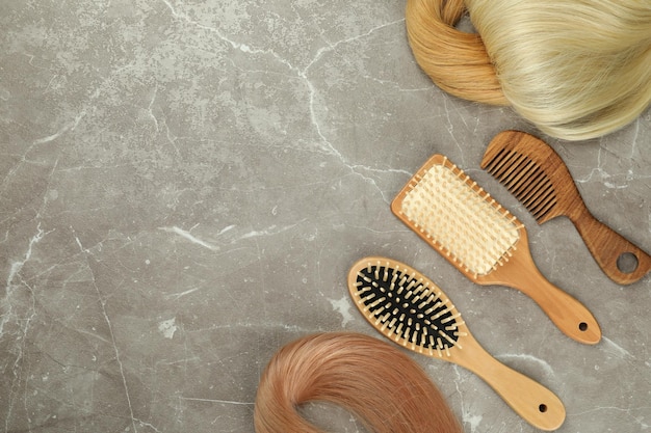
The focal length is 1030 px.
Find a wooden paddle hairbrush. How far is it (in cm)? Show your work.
Position in the image: (485, 240)
Endpoints: (412, 178), (597, 340)
Size in the image = sqrt((597 - 412)^2 + (340 - 178)^2) = 246 px
Physical size ≈ 21.0 cm
Distance from the camera = focal length * physical size / size in the image = 1030 * 21.0 / 246 = 87.9 cm
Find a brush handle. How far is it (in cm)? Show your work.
Position in the image: (546, 295)
Endpoints: (509, 261), (598, 342)
Size in the image = sqrt((598 - 509)^2 + (342 - 261)^2) = 120 px
Physical size ≈ 10.4 cm
Distance from the camera = focal length * physical size / size in the image = 1030 * 10.4 / 120 = 89.3 cm
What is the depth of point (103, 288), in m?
0.898
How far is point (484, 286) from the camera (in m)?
0.895
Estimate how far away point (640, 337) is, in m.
0.898
